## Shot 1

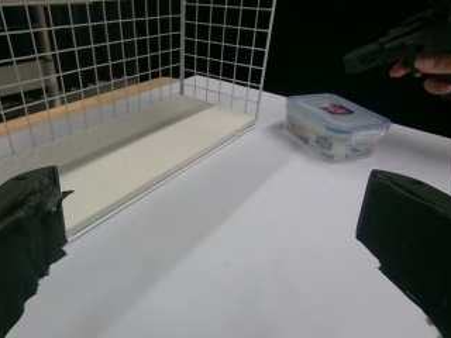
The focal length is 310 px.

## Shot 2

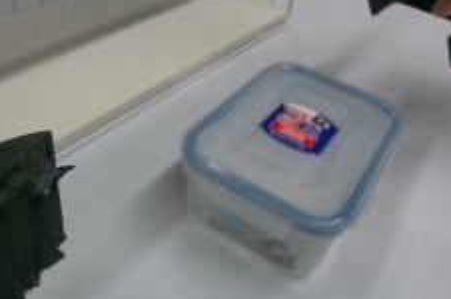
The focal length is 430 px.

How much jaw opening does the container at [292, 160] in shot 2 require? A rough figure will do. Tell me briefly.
About 9 centimetres, judging by the image.
